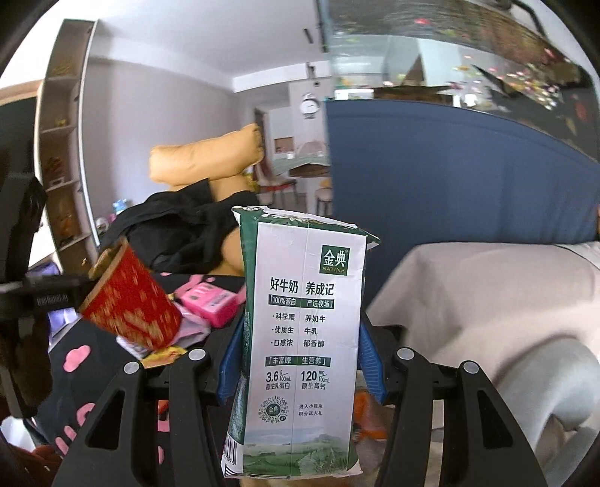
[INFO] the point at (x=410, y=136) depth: 0.338 m.
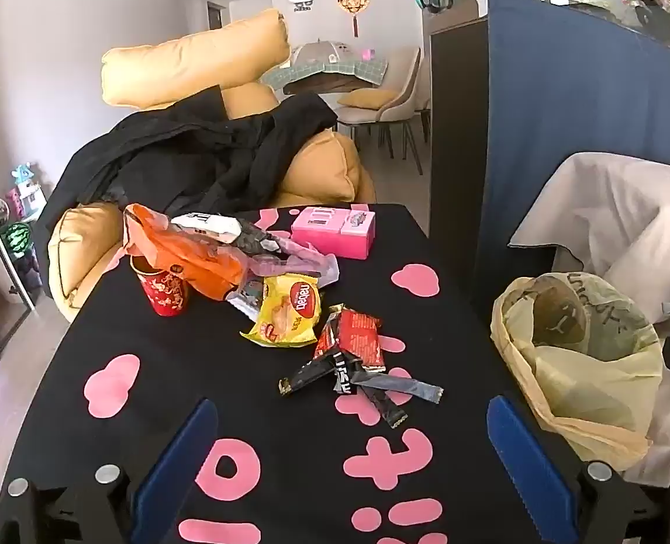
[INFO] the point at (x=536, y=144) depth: 0.522 m.
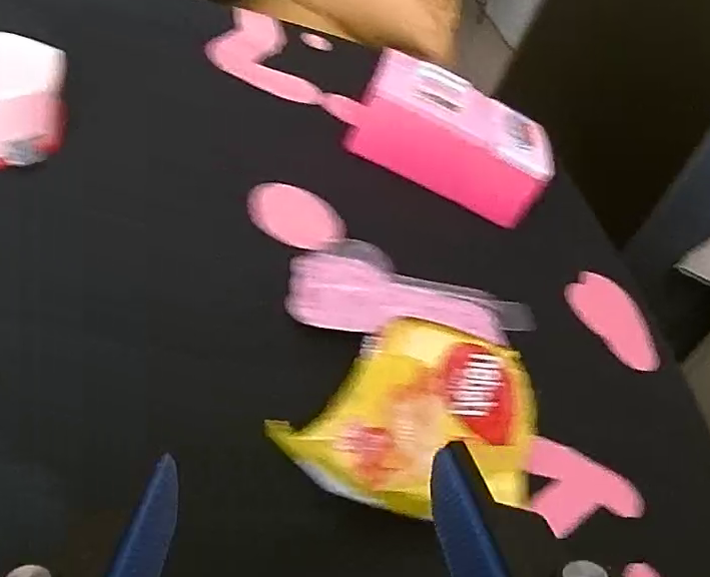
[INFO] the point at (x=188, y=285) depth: 0.225 m.
